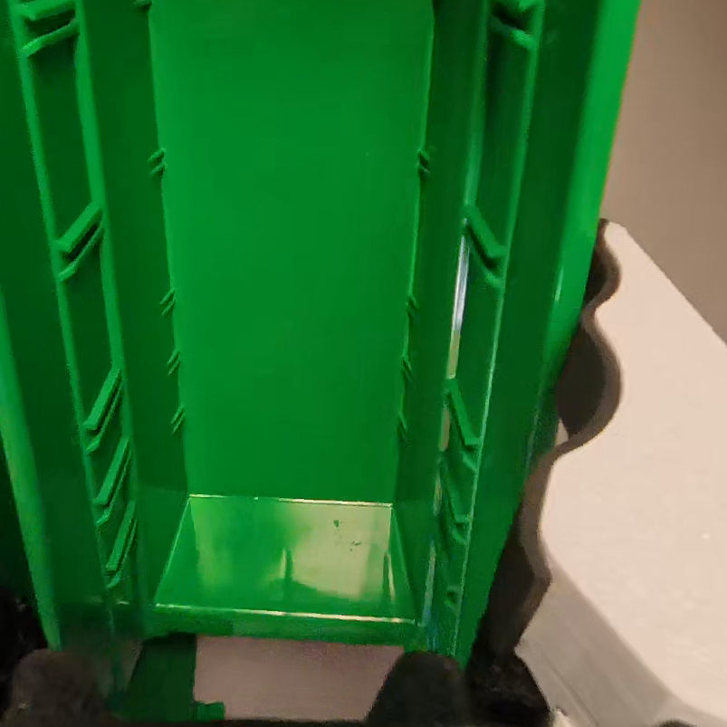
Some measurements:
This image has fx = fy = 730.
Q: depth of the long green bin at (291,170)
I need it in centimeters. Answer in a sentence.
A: The depth is 18.9 centimetres.
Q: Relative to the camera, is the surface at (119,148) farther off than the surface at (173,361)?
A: No
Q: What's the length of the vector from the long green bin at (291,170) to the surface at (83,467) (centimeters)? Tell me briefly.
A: Estimated: 9.2 centimetres.
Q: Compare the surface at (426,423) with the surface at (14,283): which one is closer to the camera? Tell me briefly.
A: Should be the surface at (14,283).
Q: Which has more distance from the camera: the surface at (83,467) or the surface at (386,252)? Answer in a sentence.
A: The surface at (386,252) is the farther one.
